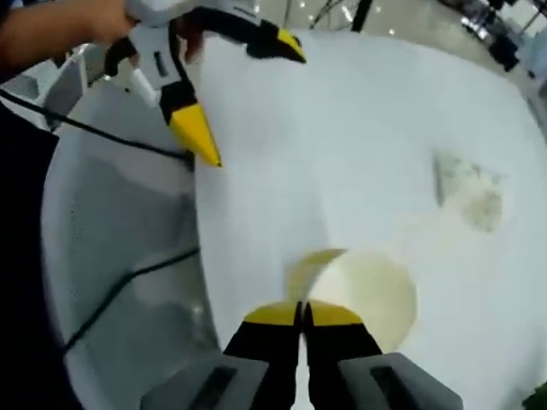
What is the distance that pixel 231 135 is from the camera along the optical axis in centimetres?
30.3

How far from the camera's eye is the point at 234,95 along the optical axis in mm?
324

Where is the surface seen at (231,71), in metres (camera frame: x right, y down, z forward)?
(-0.079, -0.230, 0.340)

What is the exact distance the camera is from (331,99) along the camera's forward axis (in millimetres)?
325

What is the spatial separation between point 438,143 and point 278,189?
29.7cm

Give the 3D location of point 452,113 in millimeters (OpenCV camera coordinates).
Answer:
(368, -194, 336)

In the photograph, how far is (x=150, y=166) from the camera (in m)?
0.24

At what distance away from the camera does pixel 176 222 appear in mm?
271

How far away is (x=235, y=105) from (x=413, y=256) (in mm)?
340

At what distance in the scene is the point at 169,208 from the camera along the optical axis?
10.43 inches

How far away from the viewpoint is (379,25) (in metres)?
1.45

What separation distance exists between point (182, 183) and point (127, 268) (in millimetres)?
138

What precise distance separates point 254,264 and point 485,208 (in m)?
0.34

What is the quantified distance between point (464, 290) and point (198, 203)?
41.6 cm

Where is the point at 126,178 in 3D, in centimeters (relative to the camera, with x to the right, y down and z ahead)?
(-16.1, -2.7, 20.8)

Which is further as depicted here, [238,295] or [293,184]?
[293,184]

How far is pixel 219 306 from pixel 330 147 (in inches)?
9.94

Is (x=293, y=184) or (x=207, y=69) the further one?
(x=207, y=69)

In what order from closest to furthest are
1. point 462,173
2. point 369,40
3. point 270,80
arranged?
point 462,173 → point 270,80 → point 369,40

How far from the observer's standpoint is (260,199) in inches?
10.98

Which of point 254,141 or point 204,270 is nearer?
point 204,270

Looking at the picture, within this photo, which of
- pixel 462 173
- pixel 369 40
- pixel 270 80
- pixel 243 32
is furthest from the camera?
pixel 369 40

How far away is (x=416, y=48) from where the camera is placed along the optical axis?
15.53 inches
